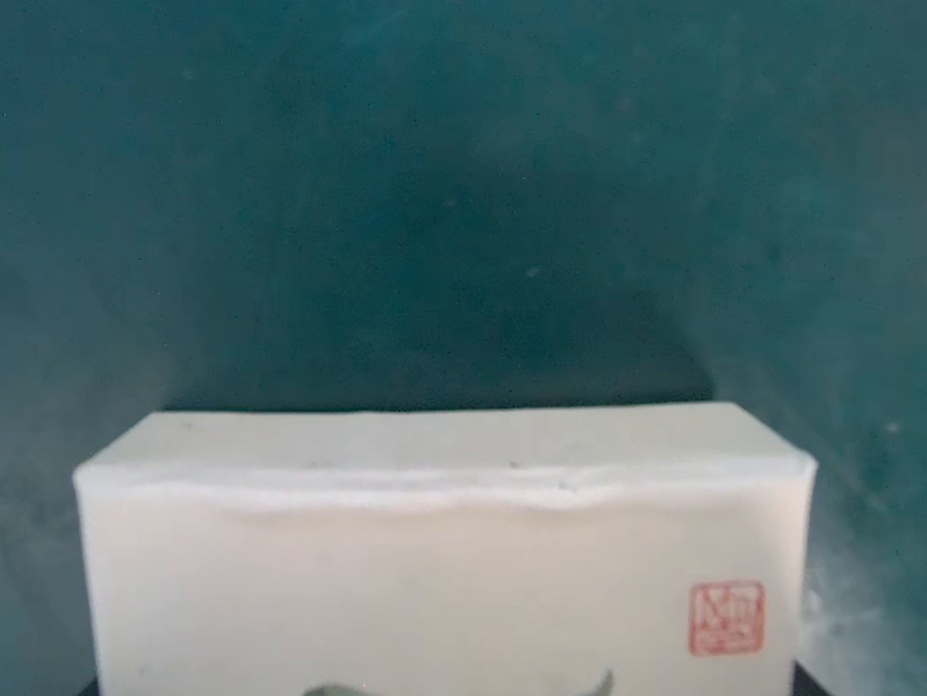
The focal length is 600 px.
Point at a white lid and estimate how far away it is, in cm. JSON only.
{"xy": [432, 599], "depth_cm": 6.7}
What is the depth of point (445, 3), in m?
0.084
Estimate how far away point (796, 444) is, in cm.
9.3
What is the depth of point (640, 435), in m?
0.077
